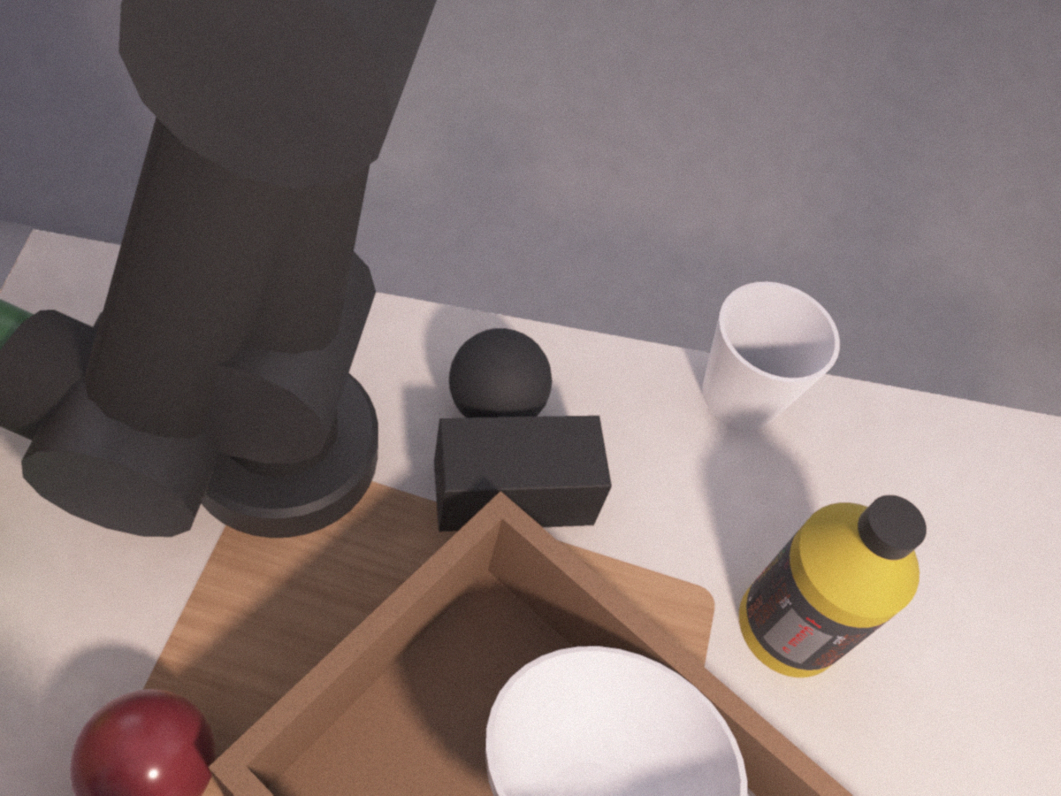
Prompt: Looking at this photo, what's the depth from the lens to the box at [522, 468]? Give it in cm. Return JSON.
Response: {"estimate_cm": 58.3}

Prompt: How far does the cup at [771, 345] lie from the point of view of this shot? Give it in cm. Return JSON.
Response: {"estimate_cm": 69.6}

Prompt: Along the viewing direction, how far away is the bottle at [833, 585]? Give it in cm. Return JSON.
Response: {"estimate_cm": 51.2}

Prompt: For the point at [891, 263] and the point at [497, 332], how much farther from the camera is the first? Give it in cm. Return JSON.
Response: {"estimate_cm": 151.8}

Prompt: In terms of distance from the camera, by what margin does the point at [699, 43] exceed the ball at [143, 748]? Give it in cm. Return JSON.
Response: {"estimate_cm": 199.7}

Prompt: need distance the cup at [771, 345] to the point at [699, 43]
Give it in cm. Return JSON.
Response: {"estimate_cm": 196.8}

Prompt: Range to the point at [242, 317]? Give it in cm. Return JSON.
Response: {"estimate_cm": 43.8}

